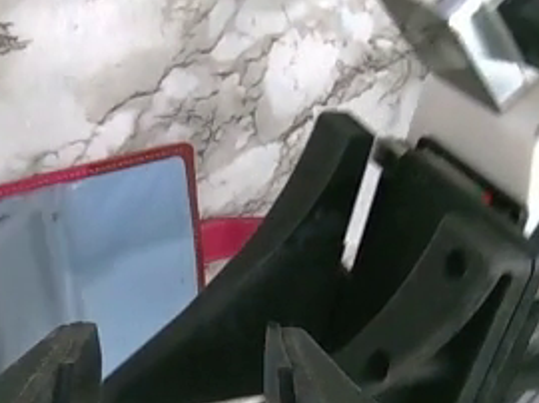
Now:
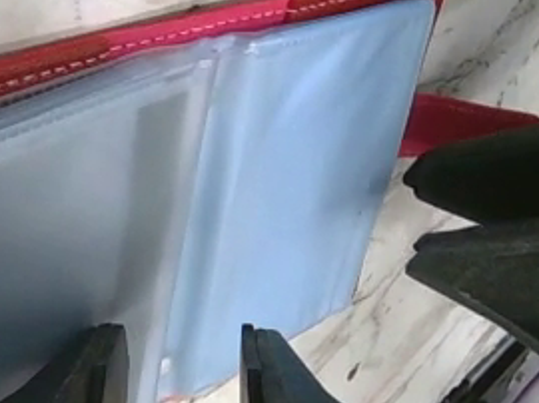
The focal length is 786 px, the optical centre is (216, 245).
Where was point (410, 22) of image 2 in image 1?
[170, 169]
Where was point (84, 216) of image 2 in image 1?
out of view
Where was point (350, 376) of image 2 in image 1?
out of view
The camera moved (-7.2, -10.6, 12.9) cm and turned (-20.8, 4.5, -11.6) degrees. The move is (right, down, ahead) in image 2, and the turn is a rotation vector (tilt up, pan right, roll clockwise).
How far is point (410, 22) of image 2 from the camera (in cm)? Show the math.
In image 1: (170, 169)
Lens distortion: small
Without the rotation = (170, 169) rotated by (20.8, -4.5, 11.6) degrees = (148, -160)
Parallax in x = 148 - 410 = -262 px
Pixels from centre = 148 - 216 = -68 px
Depth = (focal length × move right - pixels from centre × move ahead) / parallax = (786 × (-7.2) - (-68) × 12.9) / (-262) = (-5659.2 - (-877.2)) / (-262) = -4782 / (-262) = 18.3 cm
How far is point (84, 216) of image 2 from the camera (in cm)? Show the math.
In image 1: out of view, so can't triangulate
Depth by eye ≈ 13.2 cm
